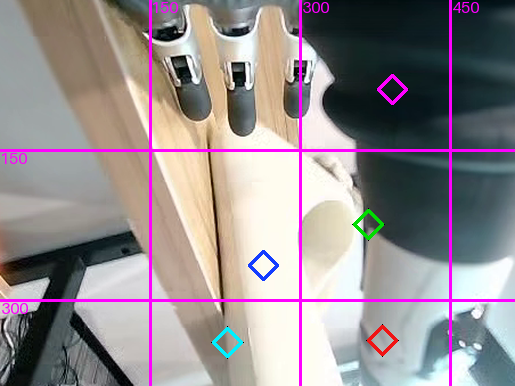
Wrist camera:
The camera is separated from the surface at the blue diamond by 10.5 centimetres.
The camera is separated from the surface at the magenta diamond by 5.2 centimetres.
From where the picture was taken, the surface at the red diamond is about 7.3 centimetres away.
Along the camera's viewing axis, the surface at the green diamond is 6.6 centimetres out.
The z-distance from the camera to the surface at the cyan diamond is 9.7 centimetres.
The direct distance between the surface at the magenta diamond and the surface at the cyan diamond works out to 7.8 centimetres.
